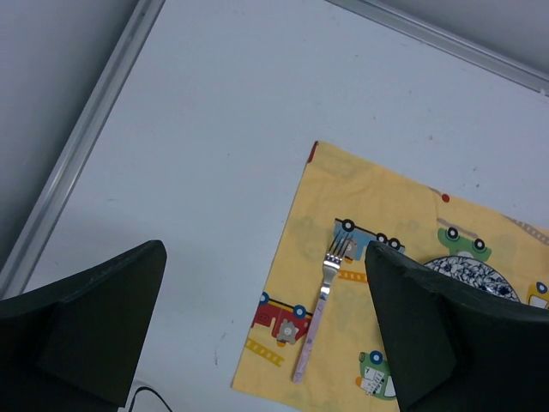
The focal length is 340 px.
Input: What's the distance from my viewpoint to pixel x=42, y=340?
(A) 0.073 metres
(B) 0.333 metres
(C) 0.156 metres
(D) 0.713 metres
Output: (A) 0.073 metres
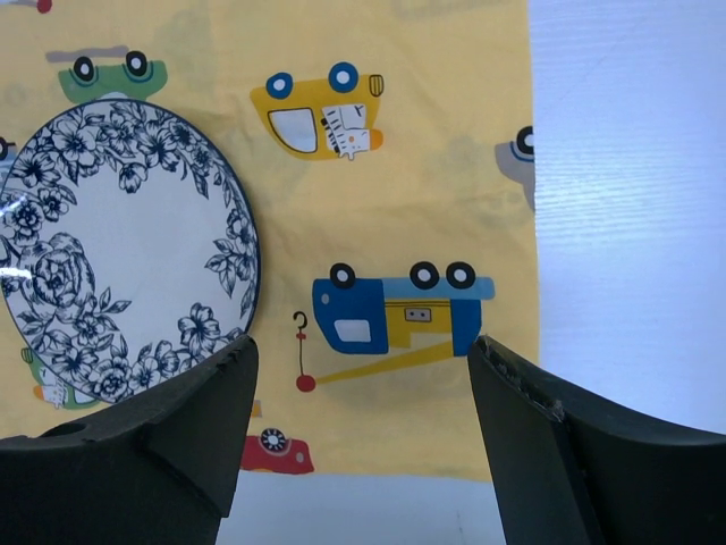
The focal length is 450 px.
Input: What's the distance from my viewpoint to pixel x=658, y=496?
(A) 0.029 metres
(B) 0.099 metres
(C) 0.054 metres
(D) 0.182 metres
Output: (C) 0.054 metres
